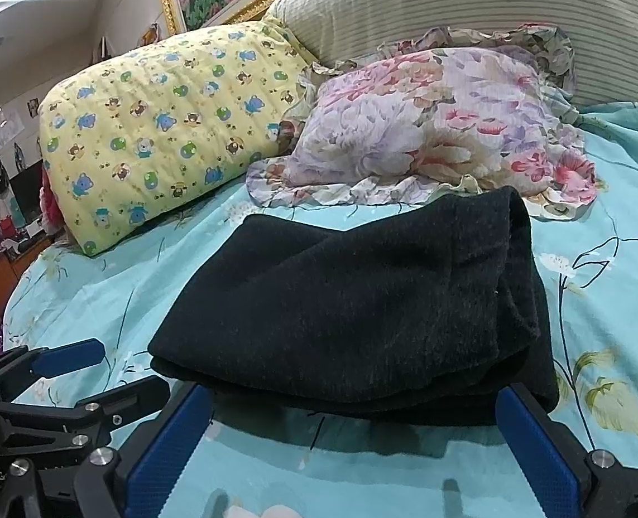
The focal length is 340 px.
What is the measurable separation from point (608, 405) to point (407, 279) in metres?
0.133

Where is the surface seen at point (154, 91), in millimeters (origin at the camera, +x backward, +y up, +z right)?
(-483, 286, -283)

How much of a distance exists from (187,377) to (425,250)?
0.162 metres

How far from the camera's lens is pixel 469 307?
0.126 meters

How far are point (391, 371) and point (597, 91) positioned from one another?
463 millimetres

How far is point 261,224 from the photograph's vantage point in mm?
276

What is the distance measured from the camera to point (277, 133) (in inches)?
21.46

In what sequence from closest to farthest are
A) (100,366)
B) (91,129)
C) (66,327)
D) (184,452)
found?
(184,452)
(100,366)
(66,327)
(91,129)

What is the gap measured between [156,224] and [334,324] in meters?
0.467

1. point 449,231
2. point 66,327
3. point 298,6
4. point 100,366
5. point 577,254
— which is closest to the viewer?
point 449,231

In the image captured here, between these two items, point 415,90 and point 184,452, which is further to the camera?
point 415,90

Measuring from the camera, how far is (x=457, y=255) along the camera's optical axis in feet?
0.508

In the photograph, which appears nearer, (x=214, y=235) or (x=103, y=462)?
(x=103, y=462)

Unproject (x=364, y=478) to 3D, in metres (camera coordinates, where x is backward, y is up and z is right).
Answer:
(-0.144, -0.108, 0.020)

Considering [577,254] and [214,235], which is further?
[214,235]

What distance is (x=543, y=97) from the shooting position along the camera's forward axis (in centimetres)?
32.6

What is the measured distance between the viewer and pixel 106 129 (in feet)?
1.459

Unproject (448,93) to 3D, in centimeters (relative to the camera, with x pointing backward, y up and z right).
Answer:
(-36.3, 20.5, 15.2)

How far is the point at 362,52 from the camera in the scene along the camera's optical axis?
1.678 feet

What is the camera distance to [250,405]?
205 millimetres

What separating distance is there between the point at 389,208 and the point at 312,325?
23.4 cm

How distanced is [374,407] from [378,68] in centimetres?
46.9

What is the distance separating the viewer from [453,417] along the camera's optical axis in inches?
5.99
